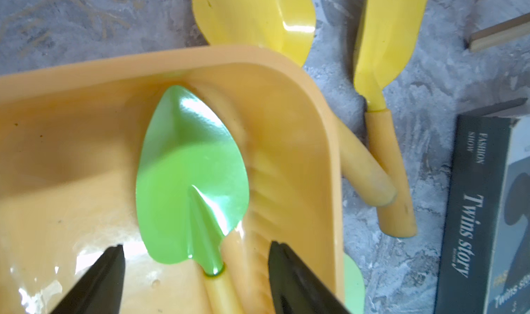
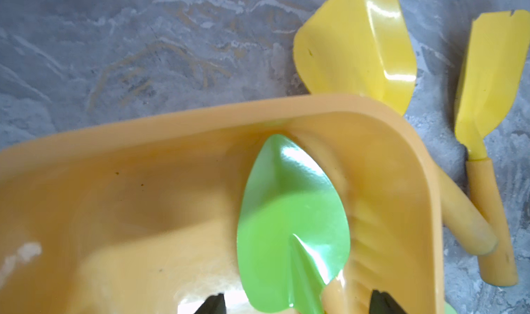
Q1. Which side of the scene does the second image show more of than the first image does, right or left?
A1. left

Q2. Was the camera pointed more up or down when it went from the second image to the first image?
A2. down

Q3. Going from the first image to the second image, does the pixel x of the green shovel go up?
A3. yes

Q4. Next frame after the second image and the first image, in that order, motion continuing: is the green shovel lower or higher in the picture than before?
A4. higher

